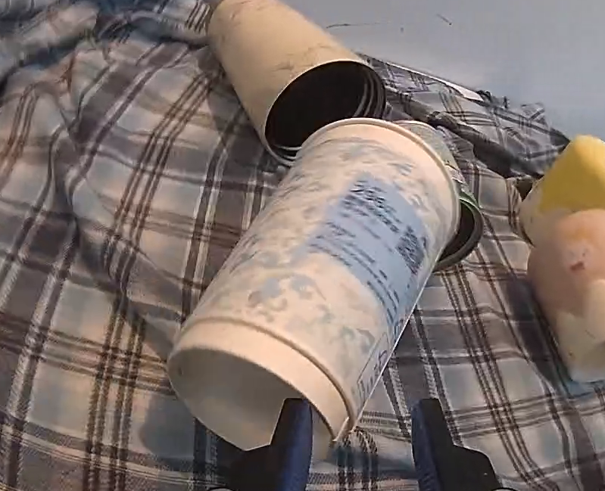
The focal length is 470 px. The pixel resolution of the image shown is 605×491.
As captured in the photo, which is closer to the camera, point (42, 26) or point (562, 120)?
point (42, 26)

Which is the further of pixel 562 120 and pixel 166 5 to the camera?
pixel 562 120

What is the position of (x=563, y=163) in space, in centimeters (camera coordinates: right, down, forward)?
(20.6, -7.0, 32.7)

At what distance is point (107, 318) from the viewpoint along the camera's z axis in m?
0.193

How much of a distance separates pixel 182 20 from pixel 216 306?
0.337 m

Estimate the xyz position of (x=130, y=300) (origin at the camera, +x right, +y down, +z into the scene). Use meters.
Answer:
(-0.074, 0.022, 0.188)

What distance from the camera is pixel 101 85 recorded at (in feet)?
0.955

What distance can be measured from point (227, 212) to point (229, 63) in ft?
0.420

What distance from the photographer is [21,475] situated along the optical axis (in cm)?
13.5

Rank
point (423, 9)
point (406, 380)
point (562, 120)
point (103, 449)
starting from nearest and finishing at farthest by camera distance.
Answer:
point (103, 449) → point (406, 380) → point (423, 9) → point (562, 120)

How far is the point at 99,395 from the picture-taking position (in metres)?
0.168

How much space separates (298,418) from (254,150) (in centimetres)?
23.0

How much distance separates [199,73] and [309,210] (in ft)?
0.772

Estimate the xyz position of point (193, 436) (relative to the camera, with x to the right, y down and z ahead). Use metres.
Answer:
(-0.045, 0.074, 0.169)

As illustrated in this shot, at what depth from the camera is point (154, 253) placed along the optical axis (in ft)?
0.739

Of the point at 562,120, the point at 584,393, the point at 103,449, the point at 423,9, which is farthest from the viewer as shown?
the point at 562,120

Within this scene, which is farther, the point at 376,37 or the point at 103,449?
the point at 376,37

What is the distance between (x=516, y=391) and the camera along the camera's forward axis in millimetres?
236

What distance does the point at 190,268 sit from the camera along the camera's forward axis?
226 millimetres

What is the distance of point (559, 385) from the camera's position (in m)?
0.253

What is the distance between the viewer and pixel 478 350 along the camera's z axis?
9.83 inches

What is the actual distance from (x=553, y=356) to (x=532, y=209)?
0.138 meters

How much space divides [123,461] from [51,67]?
0.278m
